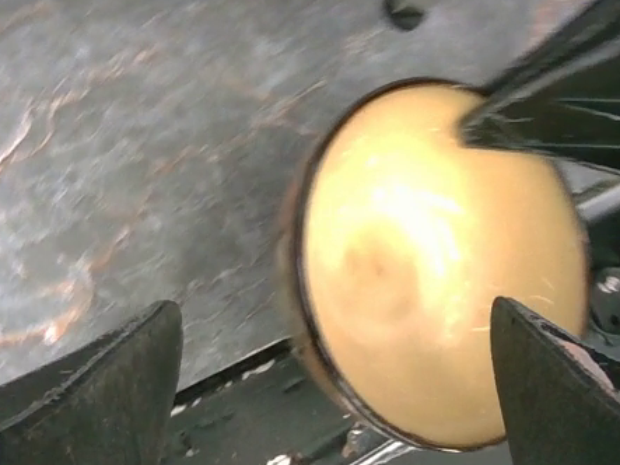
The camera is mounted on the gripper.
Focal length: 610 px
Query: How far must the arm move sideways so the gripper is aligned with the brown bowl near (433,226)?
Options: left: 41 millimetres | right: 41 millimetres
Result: right: 41 millimetres
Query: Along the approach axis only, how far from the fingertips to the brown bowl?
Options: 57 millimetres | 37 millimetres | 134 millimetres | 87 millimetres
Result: 87 millimetres
